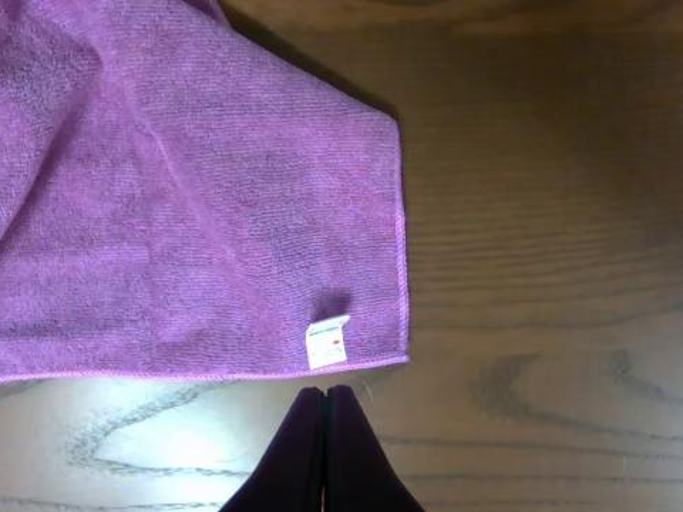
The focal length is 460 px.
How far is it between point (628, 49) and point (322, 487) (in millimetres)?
288

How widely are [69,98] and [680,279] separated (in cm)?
34.5

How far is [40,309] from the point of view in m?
0.232

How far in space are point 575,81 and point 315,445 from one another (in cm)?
26.1

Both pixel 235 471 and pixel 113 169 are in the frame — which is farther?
pixel 235 471

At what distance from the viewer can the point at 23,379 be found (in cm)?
24.1

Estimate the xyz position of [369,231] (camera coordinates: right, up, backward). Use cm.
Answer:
(1.4, 1.3, -24.3)

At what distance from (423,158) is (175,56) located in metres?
0.134

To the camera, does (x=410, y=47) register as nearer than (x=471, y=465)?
Yes

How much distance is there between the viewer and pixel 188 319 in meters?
0.245

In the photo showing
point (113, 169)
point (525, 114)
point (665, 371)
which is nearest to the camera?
point (113, 169)

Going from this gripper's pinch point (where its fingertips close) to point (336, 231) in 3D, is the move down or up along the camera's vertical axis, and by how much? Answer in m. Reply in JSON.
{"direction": "up", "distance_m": 0.047}

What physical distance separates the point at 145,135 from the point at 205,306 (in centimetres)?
9.2

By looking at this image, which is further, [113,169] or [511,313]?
[511,313]

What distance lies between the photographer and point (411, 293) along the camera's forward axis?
0.259m

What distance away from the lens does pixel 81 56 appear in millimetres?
213

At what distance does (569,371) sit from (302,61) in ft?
0.761

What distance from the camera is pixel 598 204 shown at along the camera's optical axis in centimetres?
26.6

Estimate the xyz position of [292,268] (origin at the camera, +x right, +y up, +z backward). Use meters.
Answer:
(-0.025, -0.006, -0.236)

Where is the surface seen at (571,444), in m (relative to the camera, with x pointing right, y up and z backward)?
(0.137, -0.113, -0.280)

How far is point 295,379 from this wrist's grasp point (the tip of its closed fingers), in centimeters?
16.6

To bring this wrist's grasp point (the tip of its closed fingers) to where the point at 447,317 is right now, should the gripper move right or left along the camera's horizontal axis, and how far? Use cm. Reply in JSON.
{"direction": "right", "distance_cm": 6.4}

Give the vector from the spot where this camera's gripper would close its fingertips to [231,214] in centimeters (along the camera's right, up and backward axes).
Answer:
(-5.0, 5.5, -12.8)

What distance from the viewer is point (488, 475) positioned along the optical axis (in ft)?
0.906

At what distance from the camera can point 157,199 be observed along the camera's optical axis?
0.763 ft

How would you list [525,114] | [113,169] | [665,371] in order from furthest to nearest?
[665,371] → [525,114] → [113,169]

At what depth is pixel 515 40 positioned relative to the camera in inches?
9.89
